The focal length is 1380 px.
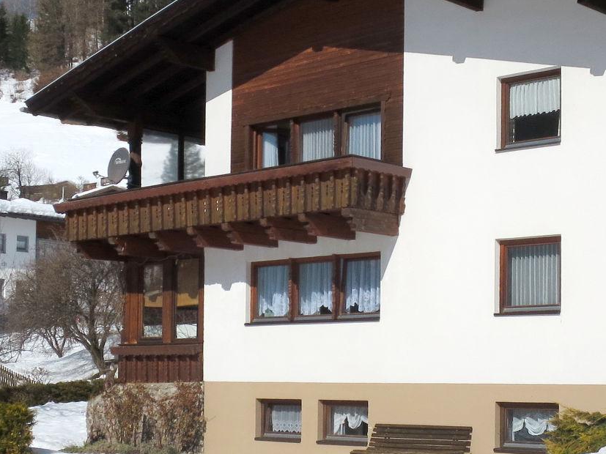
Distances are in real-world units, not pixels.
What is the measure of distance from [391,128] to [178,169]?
742 centimetres

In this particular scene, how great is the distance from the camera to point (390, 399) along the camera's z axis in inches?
872

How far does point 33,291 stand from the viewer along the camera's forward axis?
2032 inches

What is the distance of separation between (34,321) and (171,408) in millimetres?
26958

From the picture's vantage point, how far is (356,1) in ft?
76.0

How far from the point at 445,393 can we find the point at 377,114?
4836 millimetres

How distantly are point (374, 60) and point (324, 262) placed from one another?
3581 mm

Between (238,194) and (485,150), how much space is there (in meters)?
4.37

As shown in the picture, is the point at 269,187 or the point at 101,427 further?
the point at 101,427

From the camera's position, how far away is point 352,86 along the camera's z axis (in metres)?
23.2

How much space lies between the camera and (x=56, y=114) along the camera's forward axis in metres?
28.4

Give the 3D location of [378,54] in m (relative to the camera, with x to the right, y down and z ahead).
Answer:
(1.26, -2.87, 22.78)

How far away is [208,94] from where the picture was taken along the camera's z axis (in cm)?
2559

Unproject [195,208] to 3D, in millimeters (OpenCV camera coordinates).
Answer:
(-1859, -327, 23784)

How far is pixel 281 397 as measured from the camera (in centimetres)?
2389

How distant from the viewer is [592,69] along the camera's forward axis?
65.7ft

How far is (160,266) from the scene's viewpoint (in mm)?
29952

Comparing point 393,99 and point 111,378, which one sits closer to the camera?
point 393,99

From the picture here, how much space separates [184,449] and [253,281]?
11.1 ft

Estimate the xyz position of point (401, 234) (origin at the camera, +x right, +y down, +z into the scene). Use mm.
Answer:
(1594, 120, 22229)

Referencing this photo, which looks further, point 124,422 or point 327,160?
point 124,422
